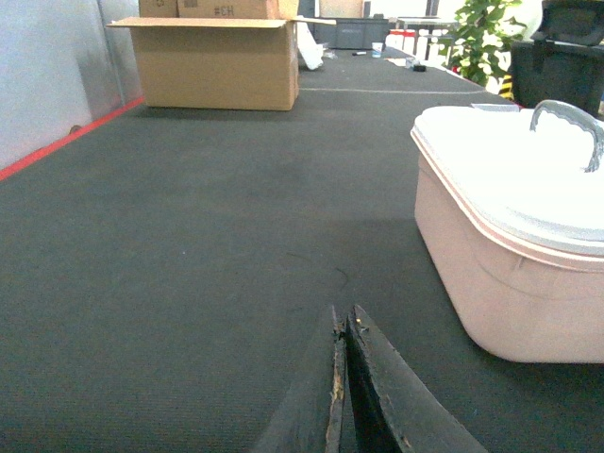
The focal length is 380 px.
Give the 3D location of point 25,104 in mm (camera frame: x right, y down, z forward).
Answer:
(-626, -288, 832)

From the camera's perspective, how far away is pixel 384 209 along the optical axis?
62.3 centimetres

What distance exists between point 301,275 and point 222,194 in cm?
27.0

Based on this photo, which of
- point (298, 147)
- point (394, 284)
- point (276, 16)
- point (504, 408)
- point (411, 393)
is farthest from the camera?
point (276, 16)

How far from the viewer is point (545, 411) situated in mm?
318

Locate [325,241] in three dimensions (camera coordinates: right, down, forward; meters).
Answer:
(0.019, 0.008, 0.536)

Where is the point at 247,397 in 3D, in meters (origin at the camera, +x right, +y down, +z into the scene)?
(-0.054, 0.140, 0.327)

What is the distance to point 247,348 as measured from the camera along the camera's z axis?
371mm

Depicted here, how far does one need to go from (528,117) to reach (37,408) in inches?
23.45

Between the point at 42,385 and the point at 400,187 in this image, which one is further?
the point at 400,187

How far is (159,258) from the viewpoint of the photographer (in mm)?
497

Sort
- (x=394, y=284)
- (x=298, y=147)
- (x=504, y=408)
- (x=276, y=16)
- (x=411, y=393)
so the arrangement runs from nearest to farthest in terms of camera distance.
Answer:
(x=411, y=393), (x=504, y=408), (x=394, y=284), (x=298, y=147), (x=276, y=16)

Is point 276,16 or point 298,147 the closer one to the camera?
point 298,147

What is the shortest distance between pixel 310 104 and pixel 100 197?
794 mm

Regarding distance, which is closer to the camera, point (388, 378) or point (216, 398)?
point (388, 378)

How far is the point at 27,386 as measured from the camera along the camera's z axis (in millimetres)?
333

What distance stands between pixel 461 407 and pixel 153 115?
3.629 feet

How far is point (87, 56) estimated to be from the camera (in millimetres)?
1042

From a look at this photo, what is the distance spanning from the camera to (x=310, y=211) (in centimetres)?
61.4

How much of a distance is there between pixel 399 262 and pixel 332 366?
430mm

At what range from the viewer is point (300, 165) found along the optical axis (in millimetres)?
788

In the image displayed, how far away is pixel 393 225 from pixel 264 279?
0.738ft

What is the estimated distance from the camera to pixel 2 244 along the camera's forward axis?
1.704 ft
